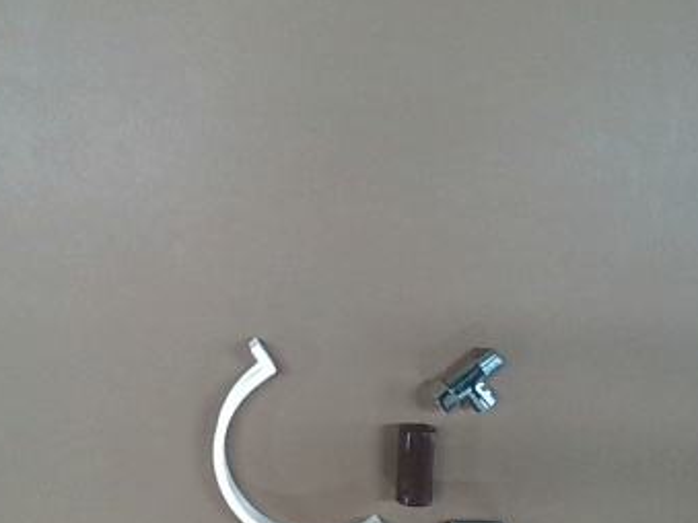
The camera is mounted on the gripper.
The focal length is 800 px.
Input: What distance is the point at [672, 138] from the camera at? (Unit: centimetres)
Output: 64.0 centimeters
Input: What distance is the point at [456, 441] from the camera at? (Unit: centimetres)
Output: 63.7 centimeters
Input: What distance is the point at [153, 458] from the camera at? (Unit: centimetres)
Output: 61.4 centimeters
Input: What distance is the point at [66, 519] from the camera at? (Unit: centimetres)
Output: 60.9 centimeters
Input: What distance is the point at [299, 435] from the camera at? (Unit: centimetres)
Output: 62.4 centimeters
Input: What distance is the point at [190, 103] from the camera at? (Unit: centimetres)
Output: 60.2 centimeters
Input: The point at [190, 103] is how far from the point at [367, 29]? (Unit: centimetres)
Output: 14.1 centimeters
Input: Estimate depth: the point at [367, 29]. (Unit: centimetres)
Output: 61.2 centimeters
